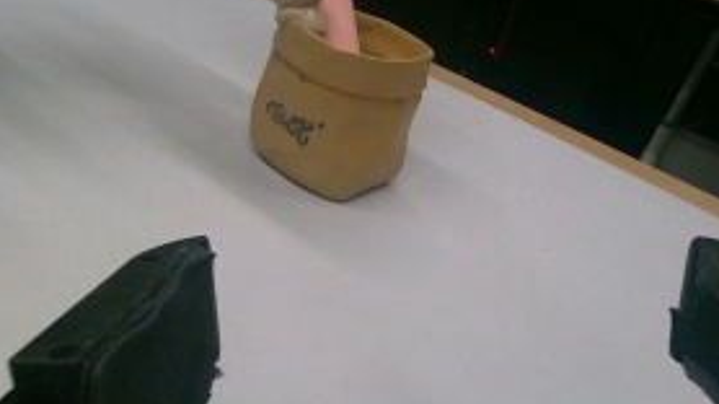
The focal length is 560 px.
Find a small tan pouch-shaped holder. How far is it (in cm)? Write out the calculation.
Pixel: (337, 97)
Endpoints: (263, 78), (408, 127)
Span in pixels = √((408 - 263)² + (127 - 78)²) = 153 px
Actual span ≈ 7.5 cm
Distance = focal length × actual span / span in pixels = 560 × 7.5 / 153 = 27.5 cm
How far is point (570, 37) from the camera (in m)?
1.740
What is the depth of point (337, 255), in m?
0.253
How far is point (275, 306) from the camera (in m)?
0.216
